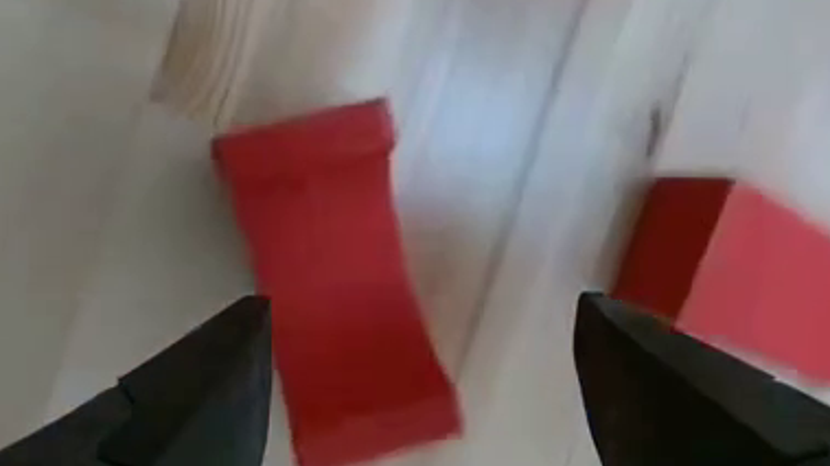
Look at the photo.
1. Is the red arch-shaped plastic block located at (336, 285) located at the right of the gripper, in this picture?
No
